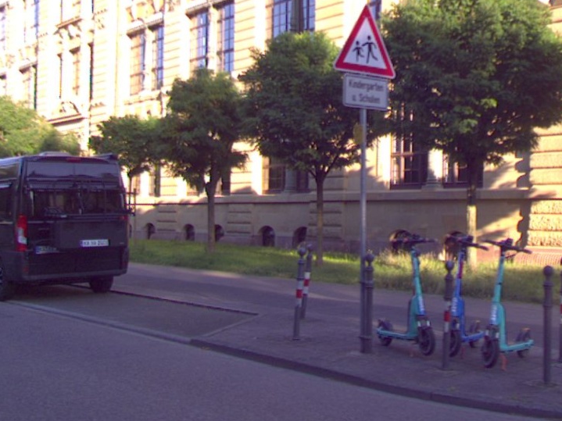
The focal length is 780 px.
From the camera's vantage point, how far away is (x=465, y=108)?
53.1 ft

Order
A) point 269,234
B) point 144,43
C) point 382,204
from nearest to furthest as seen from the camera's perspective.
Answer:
point 382,204
point 269,234
point 144,43

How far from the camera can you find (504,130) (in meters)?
14.4

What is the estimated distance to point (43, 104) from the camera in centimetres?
4615

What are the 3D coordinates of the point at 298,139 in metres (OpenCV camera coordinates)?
(0.42, -1.58, 17.75)

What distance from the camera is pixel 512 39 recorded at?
1317 cm

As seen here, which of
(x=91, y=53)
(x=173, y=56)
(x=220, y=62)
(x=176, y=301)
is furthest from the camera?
(x=91, y=53)

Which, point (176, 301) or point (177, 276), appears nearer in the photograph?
point (176, 301)

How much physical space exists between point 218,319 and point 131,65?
2984cm

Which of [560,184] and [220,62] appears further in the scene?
[220,62]

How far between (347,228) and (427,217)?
344 cm

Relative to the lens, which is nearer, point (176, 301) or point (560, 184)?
point (176, 301)

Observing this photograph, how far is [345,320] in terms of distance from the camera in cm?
1218

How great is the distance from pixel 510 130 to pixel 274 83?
5793 mm

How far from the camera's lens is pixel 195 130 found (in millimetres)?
22147

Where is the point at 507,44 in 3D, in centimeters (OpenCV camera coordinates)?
(401, -286, 1335)

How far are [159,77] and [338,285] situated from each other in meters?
23.1

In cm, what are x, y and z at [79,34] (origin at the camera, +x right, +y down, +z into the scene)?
(-1054, -909, 4275)

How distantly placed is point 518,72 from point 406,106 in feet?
7.59

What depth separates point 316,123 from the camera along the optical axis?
1756 cm

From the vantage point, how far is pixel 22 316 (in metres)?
13.5

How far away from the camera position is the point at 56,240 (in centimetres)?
1335

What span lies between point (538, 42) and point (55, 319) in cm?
941
